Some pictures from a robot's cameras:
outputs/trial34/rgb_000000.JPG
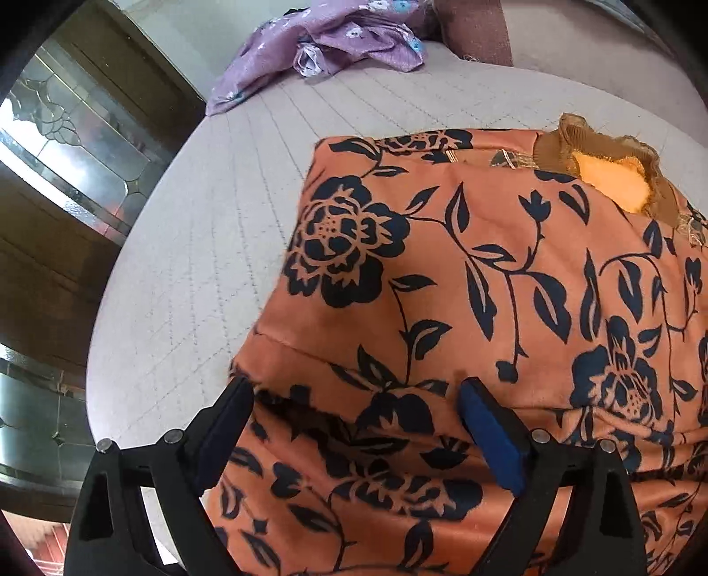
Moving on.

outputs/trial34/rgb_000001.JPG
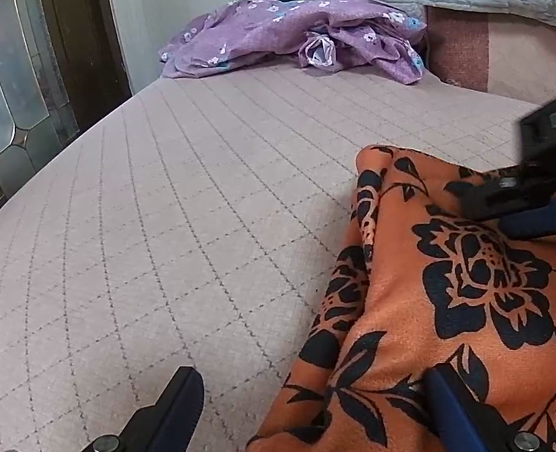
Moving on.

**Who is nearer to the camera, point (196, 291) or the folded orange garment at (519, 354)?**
the folded orange garment at (519, 354)

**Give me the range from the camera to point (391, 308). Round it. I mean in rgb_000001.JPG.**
~4 inches

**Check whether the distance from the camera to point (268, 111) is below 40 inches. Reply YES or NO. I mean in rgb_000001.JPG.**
YES

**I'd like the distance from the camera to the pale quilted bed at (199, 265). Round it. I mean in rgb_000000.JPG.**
~9 inches

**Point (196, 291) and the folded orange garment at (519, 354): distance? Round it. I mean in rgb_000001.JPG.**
~7 inches

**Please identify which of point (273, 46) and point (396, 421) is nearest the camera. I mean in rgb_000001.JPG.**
point (396, 421)

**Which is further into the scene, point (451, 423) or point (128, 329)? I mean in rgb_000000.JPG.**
point (128, 329)

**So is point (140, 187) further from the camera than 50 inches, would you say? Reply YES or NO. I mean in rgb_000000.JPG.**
NO

